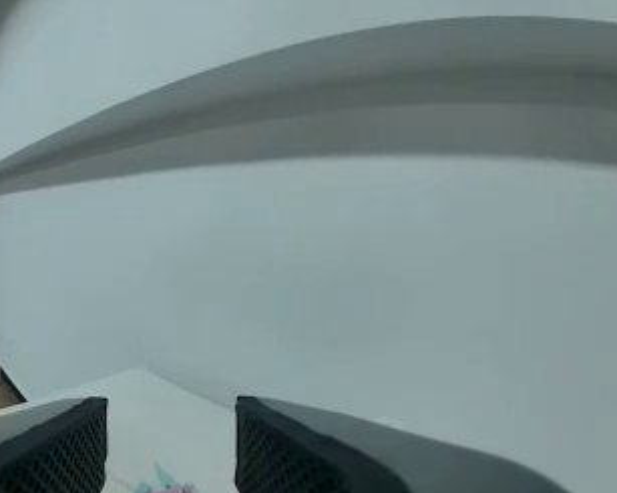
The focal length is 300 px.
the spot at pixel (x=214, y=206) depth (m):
0.72
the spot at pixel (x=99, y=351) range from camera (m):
0.85
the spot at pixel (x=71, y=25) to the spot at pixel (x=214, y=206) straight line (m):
1.01
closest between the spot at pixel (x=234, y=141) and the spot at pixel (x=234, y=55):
spot at pixel (x=234, y=55)
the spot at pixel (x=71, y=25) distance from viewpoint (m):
0.79
